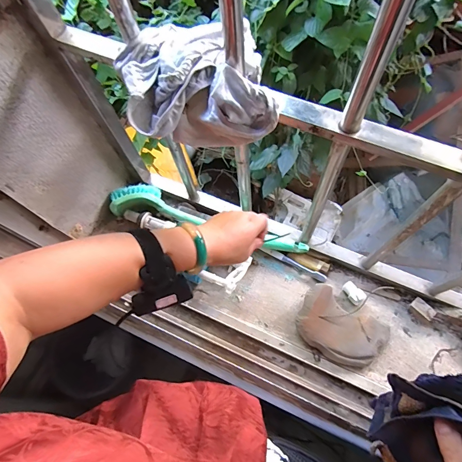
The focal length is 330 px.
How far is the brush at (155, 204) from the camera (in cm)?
63.3
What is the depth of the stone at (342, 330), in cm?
55.6
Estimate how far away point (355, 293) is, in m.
0.581
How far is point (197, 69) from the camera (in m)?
0.308
